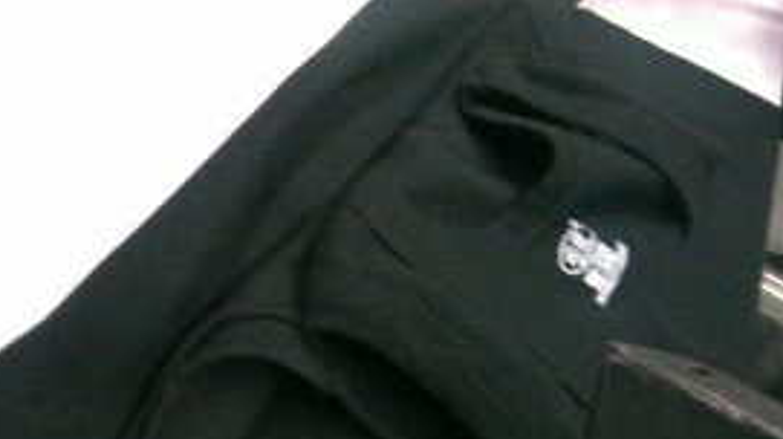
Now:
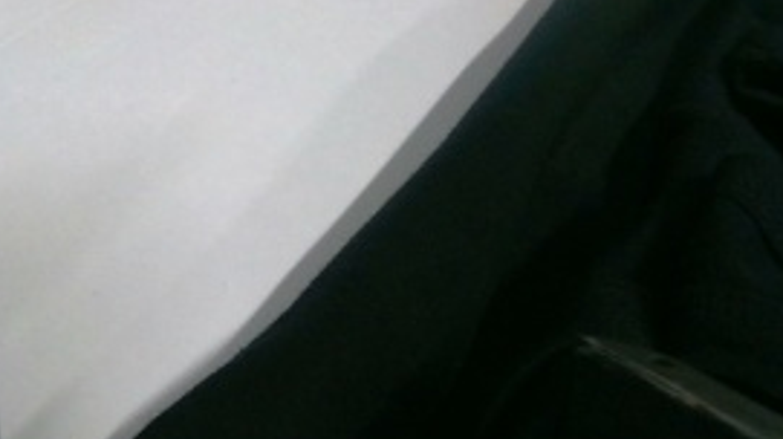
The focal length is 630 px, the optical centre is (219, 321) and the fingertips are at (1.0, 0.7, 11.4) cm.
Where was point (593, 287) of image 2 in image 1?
[263, 275]
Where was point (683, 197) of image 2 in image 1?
[330, 207]
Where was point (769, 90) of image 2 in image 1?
[485, 108]
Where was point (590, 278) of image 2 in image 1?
[265, 269]
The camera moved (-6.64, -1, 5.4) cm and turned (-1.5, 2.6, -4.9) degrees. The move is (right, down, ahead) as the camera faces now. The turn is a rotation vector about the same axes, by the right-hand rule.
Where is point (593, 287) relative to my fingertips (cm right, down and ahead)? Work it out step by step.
In image 1: (263, 275)
Lens distortion: small
Corrected for the turn = (263, 275) rotated by (1.5, -2.6, 4.9) degrees = (239, 261)
Shift in x = 239 - 593 = -354 px
Pixels from centre = 239 - 219 = 20 px
Depth = (focal length · move right - pixels from centre · move ahead) / shift = (630 · (-6.64) - 20 · 5.4) / (-354) = (-4183.2 - 108) / (-354) = -4291.2 / (-354) = 12.1 cm
Right of the camera = (x - centre x) · depth / focal length = (593 - 219) · 12.1 / 630 = 7.2 cm
Down from the camera = (y - centre y) · depth / focal length = (287 - 321) · 12.1 / 630 = -0.7 cm
Offset = (right, down, depth) - fingertips = (7.2, -0.7, 12.1) - (1.0, 0.7, 11.4) = (6.2, -1.4, 0.7) cm
Between the fingers? no
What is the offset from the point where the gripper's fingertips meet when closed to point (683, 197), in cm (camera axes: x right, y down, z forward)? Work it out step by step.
In image 1: (330, 207)
Lens distortion: small
Corrected for the turn = (330, 207) rotated by (1.5, -2.6, 4.9) degrees = (311, 199)
Shift in x = 311 - 683 = -372 px
Pixels from centre = 311 - 219 = 92 px
Depth = (focal length · move right - pixels from centre · move ahead) / shift = (630 · (-6.64) - 92 · 5.4) / (-372) = (-4183.2 - 496.8) / (-372) = -4680 / (-372) = 12.6 cm
Right of the camera = (x - centre x) · depth / focal length = (683 - 219) · 12.6 / 630 = 9.3 cm
Down from the camera = (y - centre y) · depth / focal length = (197 - 321) · 12.6 / 630 = -2.5 cm
Offset = (right, down, depth) - fingertips = (9.3, -2.5, 12.6) - (1.0, 0.7, 11.4) = (8.3, -3.2, 1.2) cm
Between the fingers? no
